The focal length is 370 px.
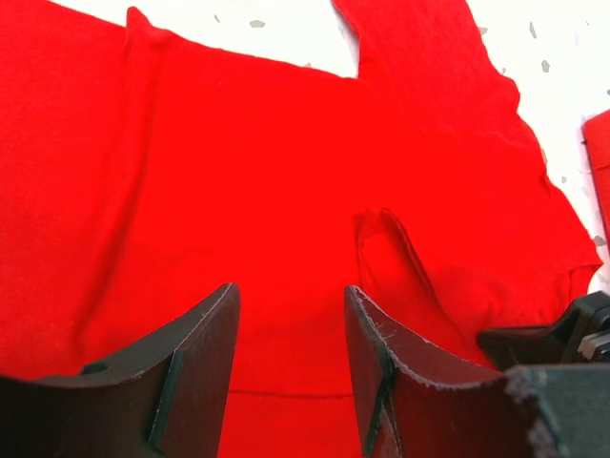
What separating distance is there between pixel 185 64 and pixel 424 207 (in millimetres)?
217

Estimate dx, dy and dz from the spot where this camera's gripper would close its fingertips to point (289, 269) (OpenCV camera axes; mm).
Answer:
(-7, 2, 116)

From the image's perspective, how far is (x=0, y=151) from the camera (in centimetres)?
21.5

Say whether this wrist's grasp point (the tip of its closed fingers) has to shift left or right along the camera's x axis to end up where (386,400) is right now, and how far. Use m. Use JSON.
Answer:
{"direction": "right", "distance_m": 0.023}

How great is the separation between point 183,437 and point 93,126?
0.724 feet

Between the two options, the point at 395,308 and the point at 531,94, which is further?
the point at 531,94

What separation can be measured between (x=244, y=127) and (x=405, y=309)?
18.5 cm

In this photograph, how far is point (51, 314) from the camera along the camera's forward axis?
0.683 ft

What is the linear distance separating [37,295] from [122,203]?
69 millimetres

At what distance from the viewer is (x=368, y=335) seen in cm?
9.4

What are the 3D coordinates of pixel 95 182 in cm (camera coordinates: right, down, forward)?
(-13.4, -3.1, 22.9)

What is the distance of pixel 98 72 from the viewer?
0.797 feet

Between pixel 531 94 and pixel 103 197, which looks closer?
pixel 103 197

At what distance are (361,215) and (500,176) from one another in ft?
0.520

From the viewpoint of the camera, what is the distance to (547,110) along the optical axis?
0.399 metres

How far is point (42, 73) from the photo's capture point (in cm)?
23.1

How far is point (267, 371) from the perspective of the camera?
0.245 m

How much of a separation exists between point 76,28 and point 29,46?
0.102 ft

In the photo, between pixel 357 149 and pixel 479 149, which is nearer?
pixel 357 149

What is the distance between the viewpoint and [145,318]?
22.6 centimetres

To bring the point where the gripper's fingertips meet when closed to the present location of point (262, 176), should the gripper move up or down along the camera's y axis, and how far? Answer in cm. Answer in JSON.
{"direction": "up", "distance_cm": 6.5}

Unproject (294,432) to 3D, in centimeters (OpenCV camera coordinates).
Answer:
(-1.1, 13.3, 24.4)

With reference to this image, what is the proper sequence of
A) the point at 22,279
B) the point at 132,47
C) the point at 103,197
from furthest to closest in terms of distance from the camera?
the point at 132,47, the point at 103,197, the point at 22,279

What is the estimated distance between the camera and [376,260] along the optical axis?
0.951 feet

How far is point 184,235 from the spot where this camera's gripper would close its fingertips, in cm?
12.3

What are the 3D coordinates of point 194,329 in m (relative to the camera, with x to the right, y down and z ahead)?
(-0.030, 0.025, 0.095)

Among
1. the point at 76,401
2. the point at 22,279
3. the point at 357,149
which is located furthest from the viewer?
the point at 357,149
